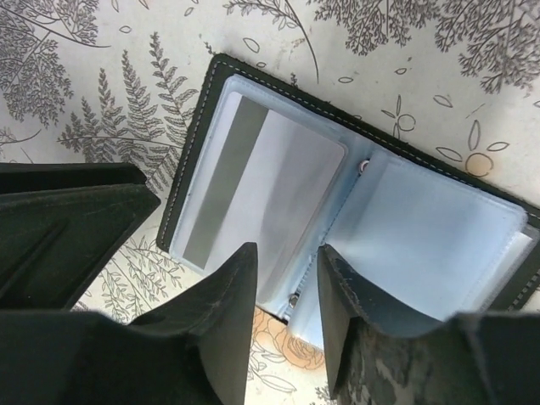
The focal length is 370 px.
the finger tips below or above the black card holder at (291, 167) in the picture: below
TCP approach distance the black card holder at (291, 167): 1.1 inches
